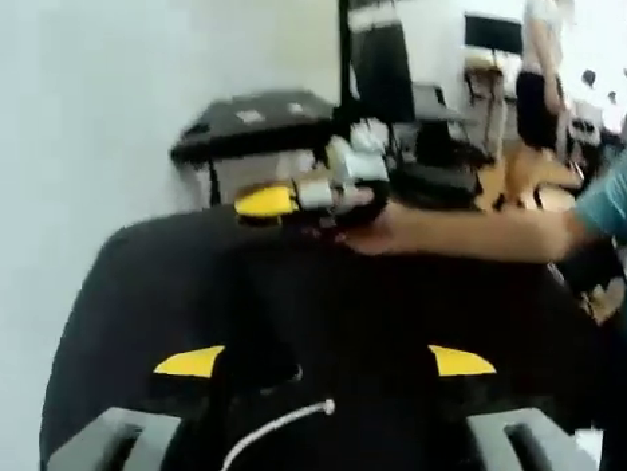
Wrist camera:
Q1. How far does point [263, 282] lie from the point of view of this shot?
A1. about 33.9cm

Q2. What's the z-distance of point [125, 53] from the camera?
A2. about 51.6cm

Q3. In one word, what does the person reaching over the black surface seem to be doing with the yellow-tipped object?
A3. Handling

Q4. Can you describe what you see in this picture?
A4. A person's arm reaches across a black surface to a yellow-tipped device with grey and white parts, while someone in dark shorts stands in the cluttered, blurry room behind.

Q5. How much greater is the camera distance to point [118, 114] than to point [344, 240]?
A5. about 16.8cm

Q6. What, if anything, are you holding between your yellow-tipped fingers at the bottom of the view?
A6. You don't appear to be holding anything between them.

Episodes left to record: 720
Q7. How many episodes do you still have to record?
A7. 720 episodes

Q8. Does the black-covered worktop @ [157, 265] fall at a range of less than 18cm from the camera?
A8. nope

